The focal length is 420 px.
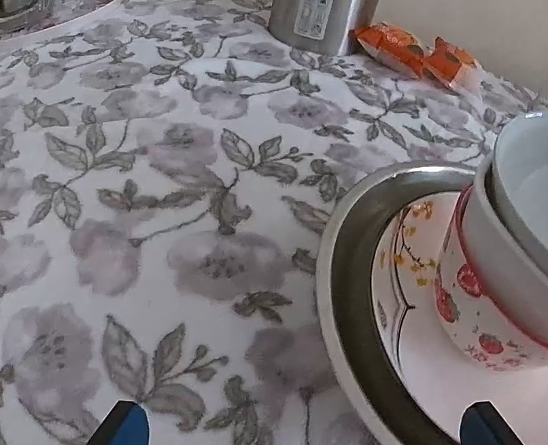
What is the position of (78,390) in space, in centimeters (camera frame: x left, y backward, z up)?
(11.4, -20.6, -9.1)

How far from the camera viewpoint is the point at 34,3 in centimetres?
45.7

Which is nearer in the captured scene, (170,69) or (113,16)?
(170,69)

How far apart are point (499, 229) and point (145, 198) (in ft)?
0.782

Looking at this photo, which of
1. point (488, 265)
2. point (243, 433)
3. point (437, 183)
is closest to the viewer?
point (488, 265)

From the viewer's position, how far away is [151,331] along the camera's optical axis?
0.776 feet

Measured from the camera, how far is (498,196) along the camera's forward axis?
154 millimetres

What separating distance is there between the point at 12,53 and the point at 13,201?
0.285 m

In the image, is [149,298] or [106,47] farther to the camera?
[106,47]

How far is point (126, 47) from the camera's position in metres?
0.444

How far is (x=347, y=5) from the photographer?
1.421ft

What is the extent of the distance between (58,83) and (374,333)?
0.398m

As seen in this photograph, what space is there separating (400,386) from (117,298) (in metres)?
0.175

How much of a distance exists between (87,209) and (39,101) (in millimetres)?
172

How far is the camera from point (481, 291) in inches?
6.57

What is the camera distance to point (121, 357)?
223 mm

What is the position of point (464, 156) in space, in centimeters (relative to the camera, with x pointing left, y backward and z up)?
(-19.2, -39.4, 7.3)

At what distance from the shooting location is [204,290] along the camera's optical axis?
0.849ft

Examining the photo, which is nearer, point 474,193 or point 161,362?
point 474,193

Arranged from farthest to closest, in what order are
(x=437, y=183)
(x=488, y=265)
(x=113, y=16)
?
(x=113, y=16), (x=437, y=183), (x=488, y=265)

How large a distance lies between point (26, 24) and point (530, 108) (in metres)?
0.716

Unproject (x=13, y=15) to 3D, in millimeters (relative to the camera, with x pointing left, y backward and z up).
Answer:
(370, -460, 313)

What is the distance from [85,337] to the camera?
22.7 cm
